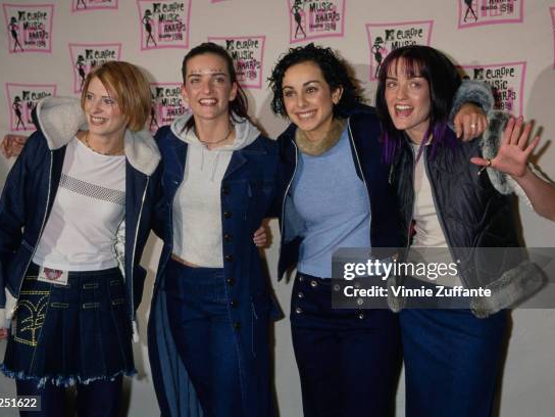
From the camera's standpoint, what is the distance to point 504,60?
2.68 metres

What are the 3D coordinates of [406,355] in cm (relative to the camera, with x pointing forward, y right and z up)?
(225, 50, -57)

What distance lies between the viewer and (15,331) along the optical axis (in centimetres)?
216

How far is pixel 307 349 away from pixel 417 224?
659 mm

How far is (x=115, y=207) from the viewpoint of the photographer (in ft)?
7.32

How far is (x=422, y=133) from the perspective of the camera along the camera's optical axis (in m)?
2.16

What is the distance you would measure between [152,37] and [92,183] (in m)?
1.13

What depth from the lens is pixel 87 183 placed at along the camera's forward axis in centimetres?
221

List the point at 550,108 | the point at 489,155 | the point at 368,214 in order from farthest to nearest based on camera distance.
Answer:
the point at 550,108 > the point at 368,214 > the point at 489,155

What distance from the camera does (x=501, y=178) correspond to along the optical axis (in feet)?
6.32

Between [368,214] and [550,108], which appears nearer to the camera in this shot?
[368,214]

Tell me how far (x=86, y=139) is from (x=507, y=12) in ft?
6.41

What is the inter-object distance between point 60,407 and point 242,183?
1105mm

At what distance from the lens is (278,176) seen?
242 cm

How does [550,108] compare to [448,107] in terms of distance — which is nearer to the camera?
[448,107]

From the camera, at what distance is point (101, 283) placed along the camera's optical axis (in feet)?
7.21

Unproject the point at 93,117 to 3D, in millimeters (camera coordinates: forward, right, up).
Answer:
(2208, -705, 350)

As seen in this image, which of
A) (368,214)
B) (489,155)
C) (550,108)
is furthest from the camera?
(550,108)

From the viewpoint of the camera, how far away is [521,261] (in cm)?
209

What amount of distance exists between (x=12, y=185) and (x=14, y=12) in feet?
4.69

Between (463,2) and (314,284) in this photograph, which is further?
(463,2)

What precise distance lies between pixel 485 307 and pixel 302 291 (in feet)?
2.28

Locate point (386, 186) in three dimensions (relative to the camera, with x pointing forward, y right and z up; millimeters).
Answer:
(2234, 420, 85)
